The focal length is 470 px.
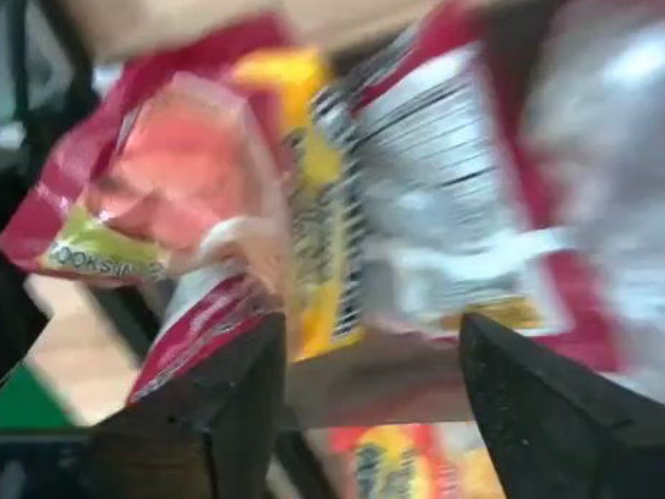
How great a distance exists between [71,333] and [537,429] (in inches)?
12.91

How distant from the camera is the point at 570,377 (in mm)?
73

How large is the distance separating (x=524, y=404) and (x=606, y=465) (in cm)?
1.9

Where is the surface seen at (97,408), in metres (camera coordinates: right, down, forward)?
(-0.183, 0.124, 0.361)

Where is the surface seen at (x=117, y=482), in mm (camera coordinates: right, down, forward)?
(-18, 19, 38)

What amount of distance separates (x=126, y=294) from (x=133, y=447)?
0.252m

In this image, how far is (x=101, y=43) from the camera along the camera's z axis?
0.212 m

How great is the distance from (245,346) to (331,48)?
14.9cm

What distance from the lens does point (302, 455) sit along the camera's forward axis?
0.326 metres

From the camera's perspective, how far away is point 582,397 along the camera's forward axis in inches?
2.60

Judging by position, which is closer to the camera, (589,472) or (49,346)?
(589,472)

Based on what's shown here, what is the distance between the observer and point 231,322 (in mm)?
122

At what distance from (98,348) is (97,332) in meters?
0.016

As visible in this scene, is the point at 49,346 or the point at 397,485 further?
the point at 49,346

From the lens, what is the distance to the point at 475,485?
263mm

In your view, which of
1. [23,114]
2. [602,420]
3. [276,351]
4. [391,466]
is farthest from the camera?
[391,466]

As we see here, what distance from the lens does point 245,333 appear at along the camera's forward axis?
0.299 ft

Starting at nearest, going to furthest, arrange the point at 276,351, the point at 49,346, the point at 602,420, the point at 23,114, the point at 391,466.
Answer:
the point at 602,420, the point at 276,351, the point at 23,114, the point at 391,466, the point at 49,346

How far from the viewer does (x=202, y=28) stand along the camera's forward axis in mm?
199

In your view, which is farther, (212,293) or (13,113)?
(13,113)

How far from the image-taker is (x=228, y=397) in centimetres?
6.6

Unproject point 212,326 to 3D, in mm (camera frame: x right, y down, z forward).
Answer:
(-31, 20, 122)
